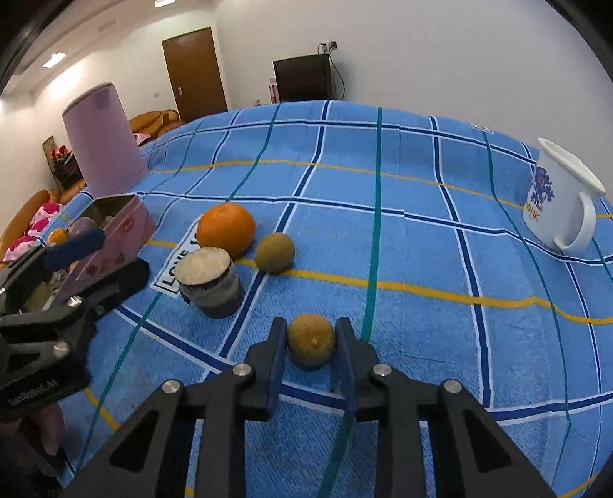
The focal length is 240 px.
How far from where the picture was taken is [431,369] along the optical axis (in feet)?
0.34

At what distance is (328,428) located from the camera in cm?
8.9

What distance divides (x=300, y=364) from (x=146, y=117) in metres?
4.16

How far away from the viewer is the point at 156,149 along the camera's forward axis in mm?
403

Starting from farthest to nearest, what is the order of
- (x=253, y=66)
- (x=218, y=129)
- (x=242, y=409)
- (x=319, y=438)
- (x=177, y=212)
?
(x=253, y=66)
(x=218, y=129)
(x=177, y=212)
(x=319, y=438)
(x=242, y=409)

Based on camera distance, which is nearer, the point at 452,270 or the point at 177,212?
the point at 452,270

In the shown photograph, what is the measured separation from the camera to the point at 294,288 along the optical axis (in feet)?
0.51

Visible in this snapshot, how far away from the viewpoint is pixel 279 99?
196.2 cm

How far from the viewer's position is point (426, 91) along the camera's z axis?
37.64 inches

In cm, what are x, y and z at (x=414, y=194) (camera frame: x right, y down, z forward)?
(10.9, -5.6, 21.8)

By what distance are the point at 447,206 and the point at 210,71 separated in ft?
15.13

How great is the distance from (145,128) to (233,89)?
153.9 centimetres

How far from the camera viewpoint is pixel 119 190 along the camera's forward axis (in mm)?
331

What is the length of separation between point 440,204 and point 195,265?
8.61 inches

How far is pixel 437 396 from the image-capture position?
0.06 meters

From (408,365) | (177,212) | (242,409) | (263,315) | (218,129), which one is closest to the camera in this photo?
(242,409)

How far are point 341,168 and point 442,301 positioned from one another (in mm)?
190

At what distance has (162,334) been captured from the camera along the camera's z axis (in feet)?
0.44

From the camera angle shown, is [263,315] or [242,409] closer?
[242,409]

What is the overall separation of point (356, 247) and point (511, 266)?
133 millimetres

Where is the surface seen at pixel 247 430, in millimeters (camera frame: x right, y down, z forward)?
(-30, 90, 90)

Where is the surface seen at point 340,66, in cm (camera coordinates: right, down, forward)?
(23.9, -132.3, 132.0)

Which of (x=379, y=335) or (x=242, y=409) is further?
(x=379, y=335)
